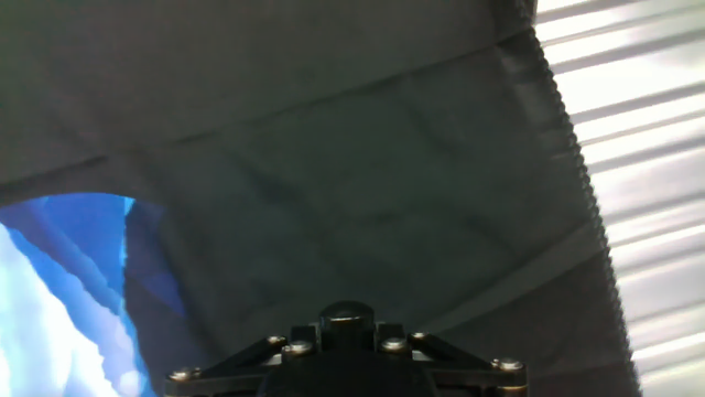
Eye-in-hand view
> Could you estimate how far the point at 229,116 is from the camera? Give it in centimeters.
36.2 cm
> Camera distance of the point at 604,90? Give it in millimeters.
375 mm
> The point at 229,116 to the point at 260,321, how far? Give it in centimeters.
15.1 cm
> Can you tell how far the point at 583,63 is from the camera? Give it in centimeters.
37.4 cm
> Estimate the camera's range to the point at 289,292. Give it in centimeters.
36.5 cm
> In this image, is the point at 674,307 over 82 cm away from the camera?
nope
